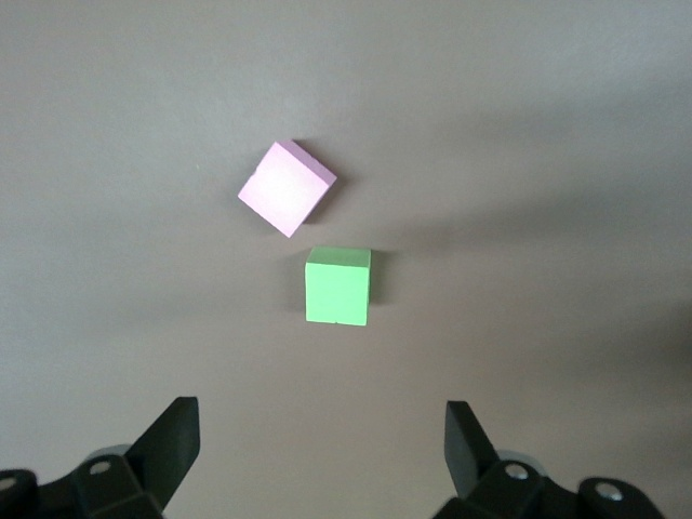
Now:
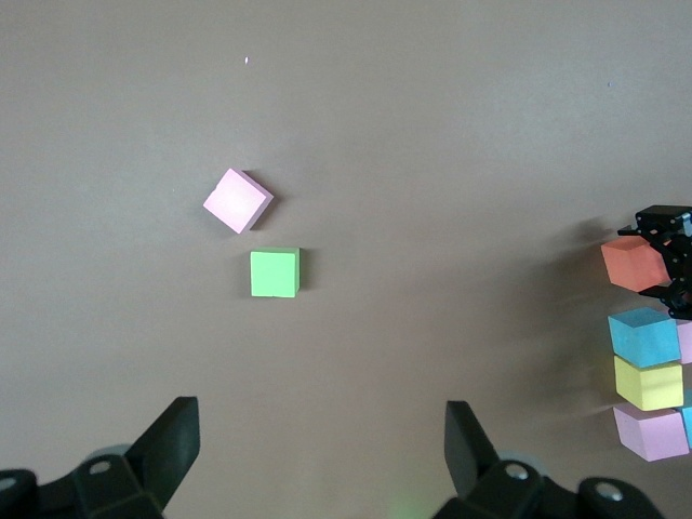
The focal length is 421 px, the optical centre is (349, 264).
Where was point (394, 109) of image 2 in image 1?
[525, 44]
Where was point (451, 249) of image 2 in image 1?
[588, 257]
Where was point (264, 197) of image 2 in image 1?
[323, 183]
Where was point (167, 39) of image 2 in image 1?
out of view
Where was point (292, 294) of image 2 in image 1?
[362, 322]
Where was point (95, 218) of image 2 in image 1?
[98, 204]
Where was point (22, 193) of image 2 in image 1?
[3, 167]
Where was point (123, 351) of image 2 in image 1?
[146, 368]
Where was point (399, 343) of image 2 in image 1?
[499, 376]
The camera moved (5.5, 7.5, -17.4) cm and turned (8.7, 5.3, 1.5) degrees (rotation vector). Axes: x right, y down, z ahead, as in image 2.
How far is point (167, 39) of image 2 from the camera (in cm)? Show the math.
Match in image 1: out of view, so can't triangulate
Estimated depth ≈ 56.5 cm
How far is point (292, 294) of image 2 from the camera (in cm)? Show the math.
Match in image 1: (362, 322)
Lens distortion: small
Without the rotation = (362, 322) rotated by (-8.7, -5.3, -1.5) degrees = (325, 389)
Disparity in y = 389 − 294 = 95 px
Pixels from centre = 389 − 264 = 125 px
Depth = (focal length × move down − pixels from centre × move ahead) ÷ disparity = (421 × 7.5 − 125 × (-17.4)) ÷ 95 = (3157.5 − (-2175)) ÷ 95 = 5332.5 ÷ 95 = 56.1 cm
